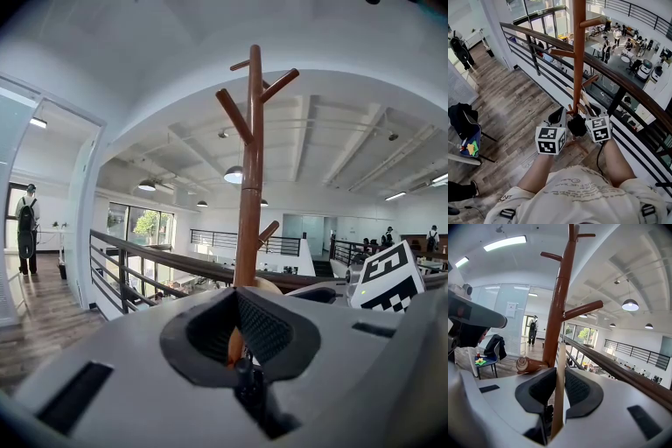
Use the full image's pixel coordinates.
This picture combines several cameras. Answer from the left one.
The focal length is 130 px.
nearer of the spot at <201, 145> and the spot at <280, 105>: The spot at <280, 105>
the spot at <197, 128> distance from viewpoint: 9.0 feet
distance camera to the spot at <338, 161>: 10.4 feet
camera-nearest of the spot at <287, 192> and the spot at <288, 303>: The spot at <288, 303>
depth at the spot at <232, 202>: 20.1 feet
direct distance the spot at <201, 145>–the spot at <338, 161>: 14.3 feet
3D distance between the spot at <288, 303> and the spot at <232, 202>: 20.2 feet
